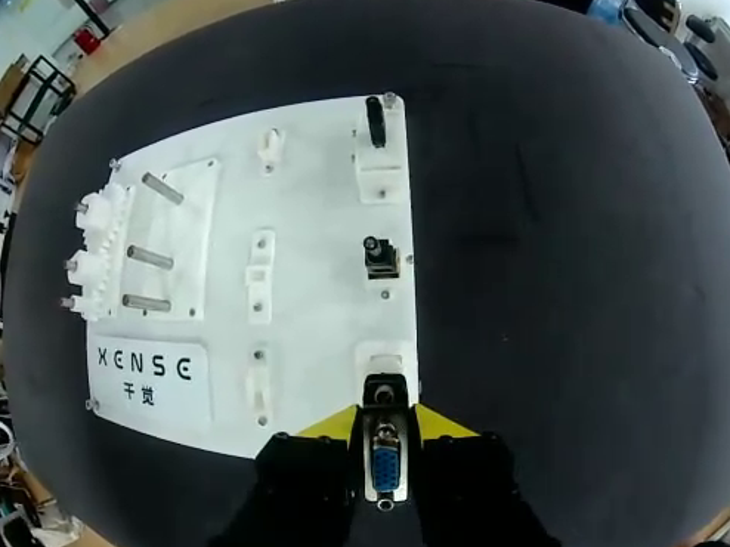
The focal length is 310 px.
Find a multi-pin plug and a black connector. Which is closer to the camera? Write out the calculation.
Multi-pin plug: at (383, 469), depth ≈ 8.7 cm
Black connector: at (380, 257), depth ≈ 15.6 cm
Comparison: 8.7 < 15.6
Closer: multi-pin plug
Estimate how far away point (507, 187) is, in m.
0.197
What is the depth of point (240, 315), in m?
0.180
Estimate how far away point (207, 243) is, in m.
0.185
